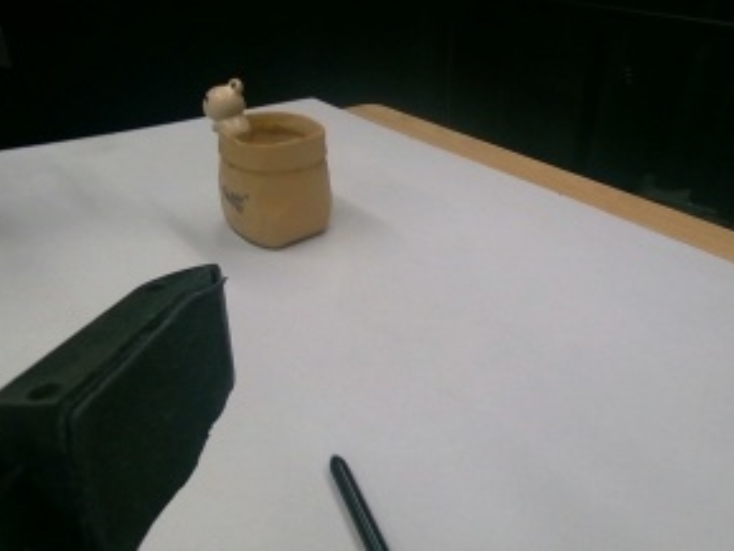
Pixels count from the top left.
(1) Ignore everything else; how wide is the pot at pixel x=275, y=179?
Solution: 7.2 centimetres
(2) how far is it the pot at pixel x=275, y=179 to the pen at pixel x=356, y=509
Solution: 22.7 centimetres
